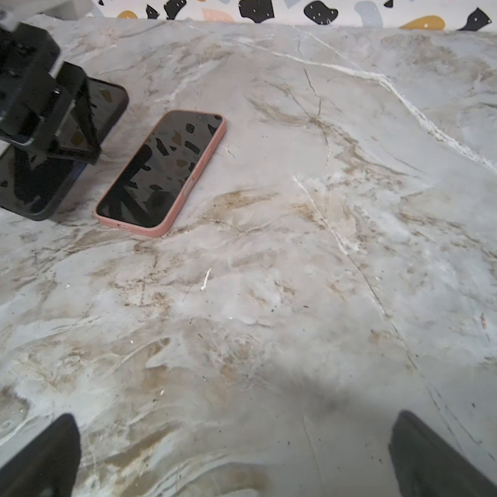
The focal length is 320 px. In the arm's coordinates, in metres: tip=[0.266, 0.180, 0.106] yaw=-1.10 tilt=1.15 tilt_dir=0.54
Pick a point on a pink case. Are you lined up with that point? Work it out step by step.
Pink case: at (163, 172)
Spot straight below the gripper: (260, 468)
Offset right in the image ~ -0.077 m
Offset up in the image ~ 0.214 m
Image right, in the arm's axes = (cos(yaw), sin(yaw)) = (cos(-1.10), sin(-1.10)) = (0.454, -0.891)
Image up, in the arm's axes = (-sin(yaw), cos(yaw)) = (0.891, 0.454)
Move = offset right * image right + offset up * image up = -0.077 * (0.454, -0.891) + 0.214 * (0.891, 0.454) = (0.156, 0.166) m
New position = tip + move = (0.266, 0.180) + (0.156, 0.166) = (0.422, 0.346) m
Distance to move = sqrt(0.156**2 + 0.166**2) = 0.228 m
Lined up (within 0.02 m)? 0.228 >= 0.02, so no
